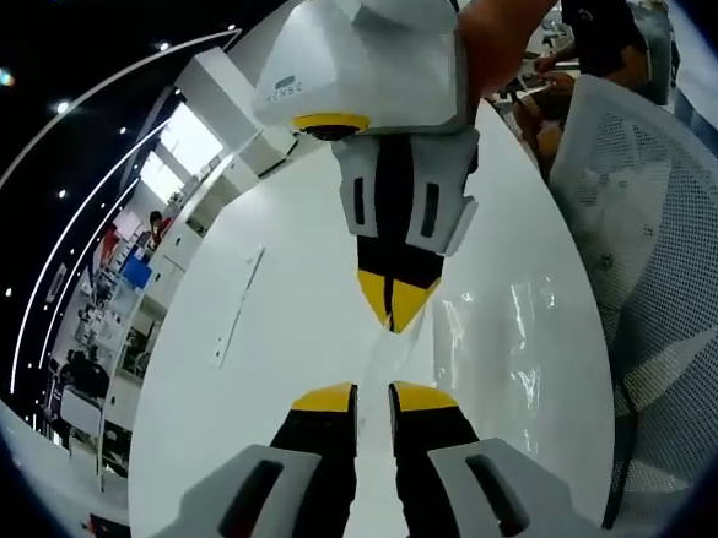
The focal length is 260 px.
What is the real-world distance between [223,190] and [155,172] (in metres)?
4.159

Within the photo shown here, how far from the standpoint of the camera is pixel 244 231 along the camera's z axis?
74.3cm

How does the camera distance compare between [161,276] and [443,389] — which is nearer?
[443,389]

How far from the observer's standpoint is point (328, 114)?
63 mm

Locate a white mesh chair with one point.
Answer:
(656,287)

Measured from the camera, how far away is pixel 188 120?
3.675 metres

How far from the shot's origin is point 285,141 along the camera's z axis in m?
3.620

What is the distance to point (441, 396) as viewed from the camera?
90 mm

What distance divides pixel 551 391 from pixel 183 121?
596.5cm

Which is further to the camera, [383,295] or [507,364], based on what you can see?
[507,364]

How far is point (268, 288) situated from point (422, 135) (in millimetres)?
443

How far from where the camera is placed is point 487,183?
1.097 ft

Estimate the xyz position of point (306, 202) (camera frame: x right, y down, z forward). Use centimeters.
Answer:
(-12.9, -16.0, 60.7)

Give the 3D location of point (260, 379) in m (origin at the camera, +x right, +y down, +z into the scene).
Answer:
(-0.153, 0.172, 0.357)

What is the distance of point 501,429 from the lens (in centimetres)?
16.9

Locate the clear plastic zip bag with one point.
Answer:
[490, 336]

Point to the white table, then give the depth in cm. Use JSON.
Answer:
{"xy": [263, 373], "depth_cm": 36.1}

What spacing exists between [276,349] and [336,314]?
0.118m

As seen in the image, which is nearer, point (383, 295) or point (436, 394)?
point (436, 394)

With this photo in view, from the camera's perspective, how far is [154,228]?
303.9 centimetres
